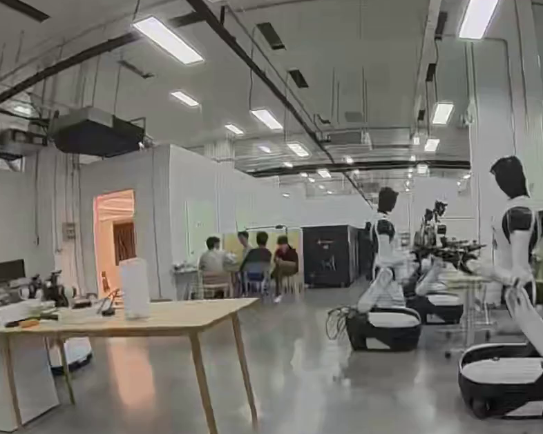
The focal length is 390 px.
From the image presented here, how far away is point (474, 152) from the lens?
5.157 m

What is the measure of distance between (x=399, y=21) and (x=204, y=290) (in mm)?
5876

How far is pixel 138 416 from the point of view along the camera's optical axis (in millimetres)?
2543

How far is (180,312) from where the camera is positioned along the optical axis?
2086mm

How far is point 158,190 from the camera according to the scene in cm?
740.9

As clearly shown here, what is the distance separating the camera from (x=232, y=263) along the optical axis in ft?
22.364

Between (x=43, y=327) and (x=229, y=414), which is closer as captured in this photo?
(x=43, y=327)

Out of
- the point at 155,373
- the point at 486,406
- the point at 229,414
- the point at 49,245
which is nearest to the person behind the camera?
the point at 486,406

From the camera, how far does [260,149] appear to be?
28.613 ft

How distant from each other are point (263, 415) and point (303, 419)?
0.997ft

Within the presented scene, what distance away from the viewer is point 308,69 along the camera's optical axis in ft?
28.052

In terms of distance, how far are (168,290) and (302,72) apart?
17.730 feet

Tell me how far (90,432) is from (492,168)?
10.224ft

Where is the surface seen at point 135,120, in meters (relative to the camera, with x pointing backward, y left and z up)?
(-7.876, 2.815, 2.039)

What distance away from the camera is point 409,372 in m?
2.824

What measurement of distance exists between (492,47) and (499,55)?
171 millimetres

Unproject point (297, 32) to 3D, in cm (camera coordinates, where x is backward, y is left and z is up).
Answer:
(-723.6, -28.7, 356.2)

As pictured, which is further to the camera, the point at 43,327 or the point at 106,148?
the point at 106,148

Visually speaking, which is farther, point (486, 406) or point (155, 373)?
point (155, 373)

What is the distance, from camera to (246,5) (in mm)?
6340

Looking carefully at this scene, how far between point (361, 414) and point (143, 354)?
3.037m

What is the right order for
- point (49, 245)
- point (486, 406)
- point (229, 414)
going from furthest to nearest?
point (49, 245), point (229, 414), point (486, 406)

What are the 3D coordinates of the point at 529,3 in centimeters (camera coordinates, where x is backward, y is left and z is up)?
(-485.0, -362.0, 373.1)
